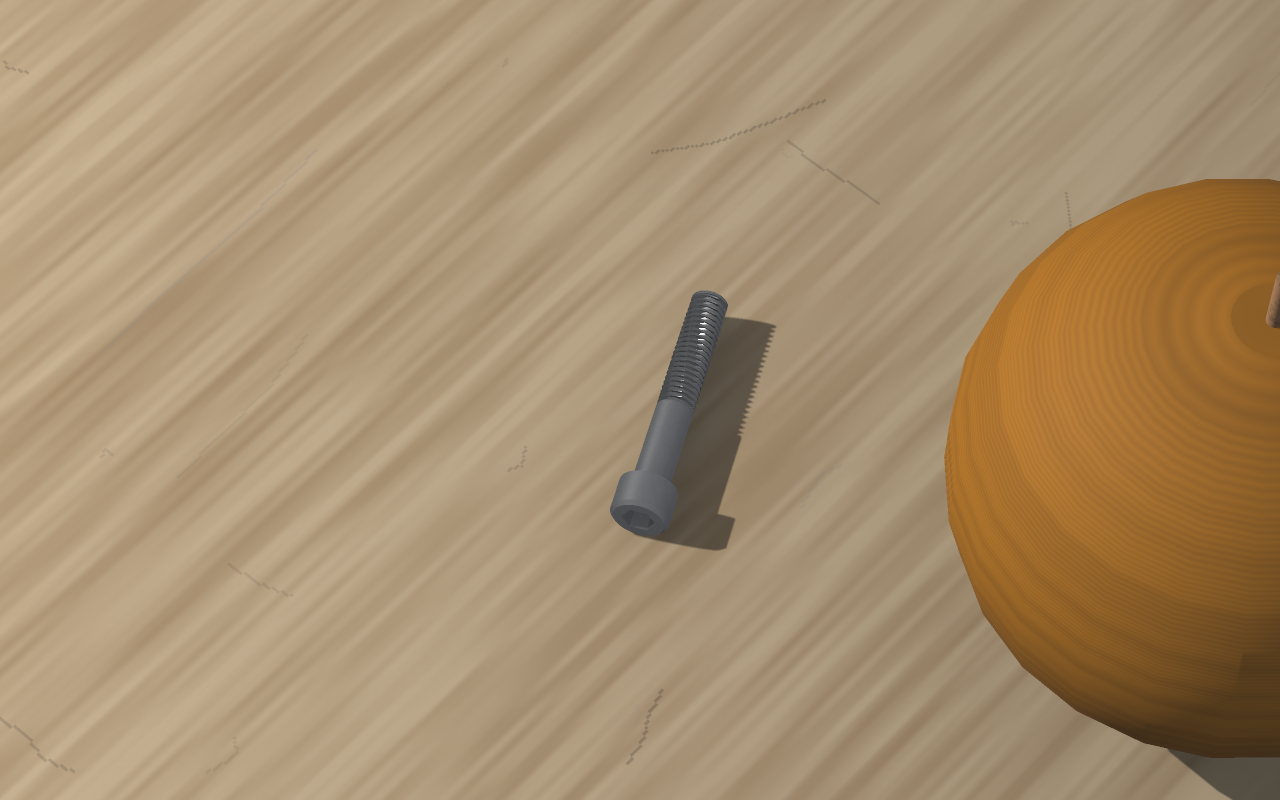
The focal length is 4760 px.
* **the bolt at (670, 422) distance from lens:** 722 mm
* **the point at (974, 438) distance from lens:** 669 mm
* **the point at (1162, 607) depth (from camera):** 650 mm
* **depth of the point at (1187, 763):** 702 mm
